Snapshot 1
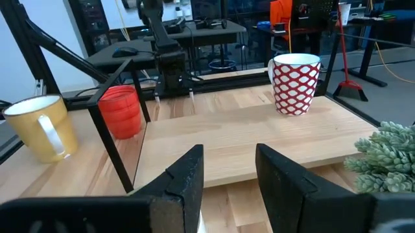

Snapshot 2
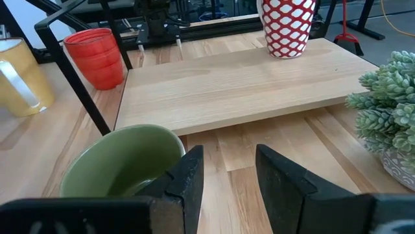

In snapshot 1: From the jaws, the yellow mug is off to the left as seen in the photo.
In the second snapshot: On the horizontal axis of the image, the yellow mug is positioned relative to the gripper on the left.
